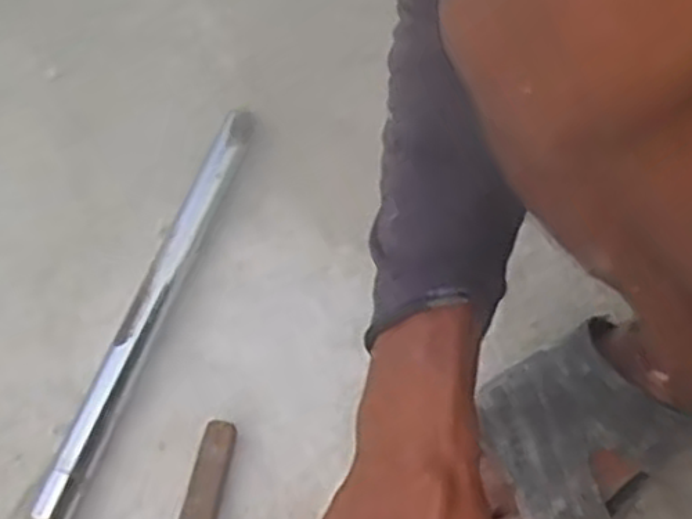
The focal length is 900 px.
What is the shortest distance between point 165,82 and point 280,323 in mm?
260

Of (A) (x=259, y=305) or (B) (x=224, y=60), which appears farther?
(B) (x=224, y=60)

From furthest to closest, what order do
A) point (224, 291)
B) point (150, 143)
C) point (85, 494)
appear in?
point (150, 143) > point (224, 291) > point (85, 494)

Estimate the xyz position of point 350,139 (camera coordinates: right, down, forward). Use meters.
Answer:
(0.004, -0.097, 0.726)

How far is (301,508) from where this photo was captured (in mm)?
559

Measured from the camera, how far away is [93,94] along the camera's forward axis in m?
0.75

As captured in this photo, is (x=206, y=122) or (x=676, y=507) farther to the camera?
(x=206, y=122)

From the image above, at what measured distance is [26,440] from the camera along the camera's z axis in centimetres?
57.3

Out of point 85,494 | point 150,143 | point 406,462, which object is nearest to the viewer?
point 406,462

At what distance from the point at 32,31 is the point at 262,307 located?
14.22 inches

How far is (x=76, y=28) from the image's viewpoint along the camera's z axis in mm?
800

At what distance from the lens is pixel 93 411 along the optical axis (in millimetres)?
563

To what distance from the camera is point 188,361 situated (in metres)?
0.60

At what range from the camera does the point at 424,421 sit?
13.95 inches

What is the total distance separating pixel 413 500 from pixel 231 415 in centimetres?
26.3

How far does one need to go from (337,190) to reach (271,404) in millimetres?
186

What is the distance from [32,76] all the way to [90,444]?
361mm

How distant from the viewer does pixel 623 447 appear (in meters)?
0.52

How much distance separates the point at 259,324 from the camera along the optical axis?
0.62m

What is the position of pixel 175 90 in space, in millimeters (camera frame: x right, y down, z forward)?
(-144, -142, 752)

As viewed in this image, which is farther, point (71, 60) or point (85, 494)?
point (71, 60)

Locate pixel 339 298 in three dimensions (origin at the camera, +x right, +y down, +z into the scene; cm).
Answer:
(-0.5, 2.8, 64.4)

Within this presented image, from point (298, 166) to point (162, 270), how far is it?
0.14m
